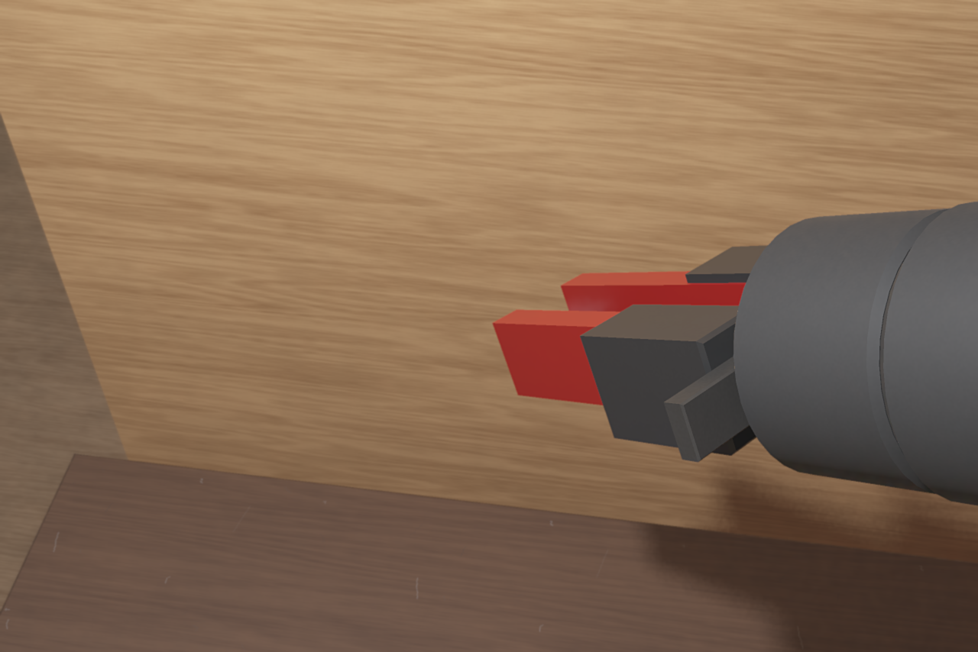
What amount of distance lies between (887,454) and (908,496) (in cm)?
42.2

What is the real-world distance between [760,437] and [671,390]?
0.03 m

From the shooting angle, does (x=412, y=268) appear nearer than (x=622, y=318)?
No

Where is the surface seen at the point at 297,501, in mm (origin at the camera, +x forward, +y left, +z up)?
(591, 95, -87)

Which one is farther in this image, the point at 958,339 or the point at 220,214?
the point at 220,214

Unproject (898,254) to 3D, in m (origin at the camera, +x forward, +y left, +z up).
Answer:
(0.238, -0.082, 0.014)

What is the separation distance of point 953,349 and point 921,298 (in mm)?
13

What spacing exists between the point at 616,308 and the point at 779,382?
10.1cm

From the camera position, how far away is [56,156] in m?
0.54

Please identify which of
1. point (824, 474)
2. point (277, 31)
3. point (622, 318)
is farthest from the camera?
point (277, 31)

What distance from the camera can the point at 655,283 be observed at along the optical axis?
1.095ft

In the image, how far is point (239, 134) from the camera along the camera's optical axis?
0.51 meters

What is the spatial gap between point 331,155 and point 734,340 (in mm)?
290

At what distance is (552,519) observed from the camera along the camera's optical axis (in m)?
0.58

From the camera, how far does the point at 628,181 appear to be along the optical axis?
19.76 inches

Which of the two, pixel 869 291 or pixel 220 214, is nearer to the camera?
pixel 869 291

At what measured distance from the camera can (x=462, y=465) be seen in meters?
0.67

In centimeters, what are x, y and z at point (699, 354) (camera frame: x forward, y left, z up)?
(26.9, -4.8, -0.6)

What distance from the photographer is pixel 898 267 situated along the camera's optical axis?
237 millimetres

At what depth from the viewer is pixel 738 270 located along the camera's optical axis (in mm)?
309

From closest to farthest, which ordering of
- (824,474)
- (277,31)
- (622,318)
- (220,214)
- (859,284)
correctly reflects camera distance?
(859,284)
(824,474)
(622,318)
(277,31)
(220,214)

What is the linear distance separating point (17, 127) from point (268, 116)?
0.389ft

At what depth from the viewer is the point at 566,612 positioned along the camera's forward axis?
0.55m
